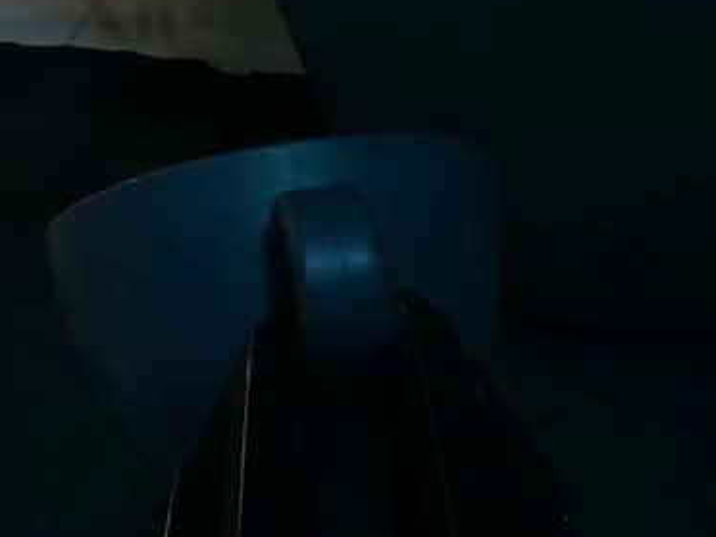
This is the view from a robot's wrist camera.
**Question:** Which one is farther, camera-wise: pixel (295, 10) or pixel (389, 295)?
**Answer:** Of the two, pixel (295, 10) and pixel (389, 295), the farther is pixel (295, 10).

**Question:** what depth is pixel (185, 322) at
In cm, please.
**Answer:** The z-distance from the camera to pixel (185, 322) is 11.1 cm.

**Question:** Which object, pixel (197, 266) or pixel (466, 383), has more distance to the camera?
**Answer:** From the camera's viewpoint, the farther of pixel (197, 266) and pixel (466, 383) is pixel (197, 266).

